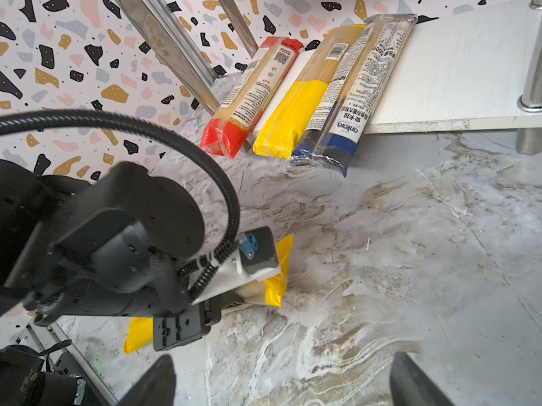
To line the gripper up with the chrome leg at [530, 136] in its own frame, it must move 3 millimetres up.
Measured along the approach axis, the fingertips are short of the yellow-ended pack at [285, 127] by 361 millimetres.
Relative to the jaws, the side-to-side position of the yellow-ended pack is 9 millimetres right.
The forward distance from the fingertips along the tool axis to the chrome leg at [530, 136] is 245 millimetres.
Relative to the jaws, the side-to-side position of the chrome leg at [530, 136] is 268 millimetres right.
